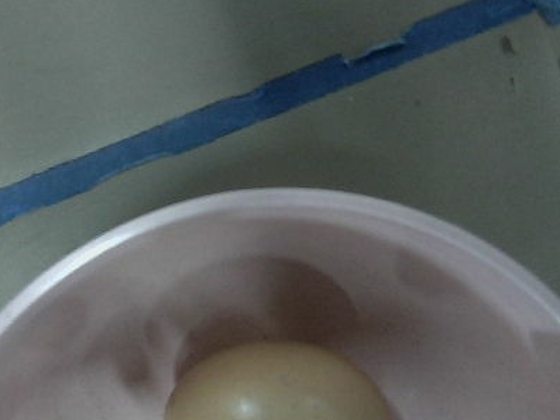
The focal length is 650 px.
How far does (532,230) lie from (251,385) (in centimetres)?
9.7

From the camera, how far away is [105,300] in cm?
17.3

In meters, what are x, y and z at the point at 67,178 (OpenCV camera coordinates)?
(-0.062, -0.009, 0.188)

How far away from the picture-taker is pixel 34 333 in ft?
0.53

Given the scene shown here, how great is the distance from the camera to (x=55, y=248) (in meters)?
0.19

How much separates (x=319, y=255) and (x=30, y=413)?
0.290 ft

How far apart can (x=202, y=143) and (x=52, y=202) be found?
4.7 cm

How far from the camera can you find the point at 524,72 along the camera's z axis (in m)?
0.20

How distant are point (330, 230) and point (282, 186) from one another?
2.3cm

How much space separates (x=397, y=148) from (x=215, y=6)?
0.07 metres

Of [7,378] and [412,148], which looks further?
[412,148]

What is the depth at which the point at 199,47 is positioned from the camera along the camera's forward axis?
19.0 cm

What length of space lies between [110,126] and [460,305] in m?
0.11

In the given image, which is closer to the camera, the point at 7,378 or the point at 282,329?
the point at 7,378

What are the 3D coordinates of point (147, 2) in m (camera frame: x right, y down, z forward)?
(-0.038, -0.060, 0.188)

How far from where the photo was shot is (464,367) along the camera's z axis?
189mm

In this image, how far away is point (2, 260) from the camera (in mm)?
187

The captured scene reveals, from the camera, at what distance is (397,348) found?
191 millimetres

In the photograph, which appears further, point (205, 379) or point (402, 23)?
point (402, 23)

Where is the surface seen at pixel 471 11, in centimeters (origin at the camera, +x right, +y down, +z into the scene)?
(5.6, -5.8, 19.6)

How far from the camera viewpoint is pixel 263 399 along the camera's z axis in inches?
6.51
